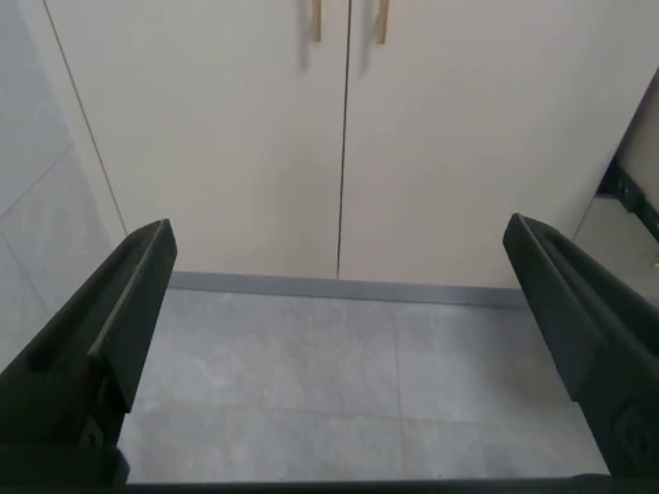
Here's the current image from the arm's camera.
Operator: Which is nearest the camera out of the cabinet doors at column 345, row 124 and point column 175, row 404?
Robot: That would be the cabinet doors at column 345, row 124.
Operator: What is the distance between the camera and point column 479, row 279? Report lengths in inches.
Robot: Looks like 35.9in.
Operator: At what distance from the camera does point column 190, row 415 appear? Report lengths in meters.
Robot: It's roughly 0.817m from the lens.
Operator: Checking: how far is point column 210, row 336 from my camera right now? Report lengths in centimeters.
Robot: It's 94.4cm away.
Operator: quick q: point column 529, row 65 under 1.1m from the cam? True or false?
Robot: true
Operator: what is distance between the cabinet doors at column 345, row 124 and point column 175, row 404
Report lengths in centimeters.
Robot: roughly 59.7cm
